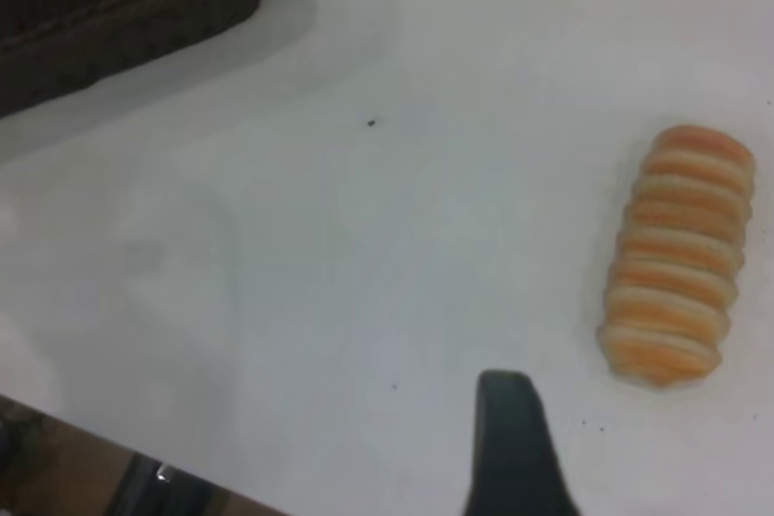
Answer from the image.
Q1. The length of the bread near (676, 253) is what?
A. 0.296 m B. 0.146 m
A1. B

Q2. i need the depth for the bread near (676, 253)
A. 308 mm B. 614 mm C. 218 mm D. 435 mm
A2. D

